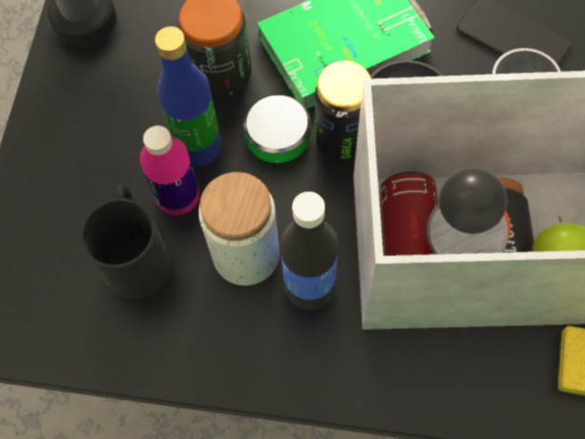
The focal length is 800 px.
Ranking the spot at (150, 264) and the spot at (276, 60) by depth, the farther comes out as the spot at (276, 60).
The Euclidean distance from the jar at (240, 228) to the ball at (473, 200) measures 235mm.
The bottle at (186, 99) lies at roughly 898mm from the camera.
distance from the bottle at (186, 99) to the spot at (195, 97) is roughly 10mm
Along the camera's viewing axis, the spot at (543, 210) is 994mm out.
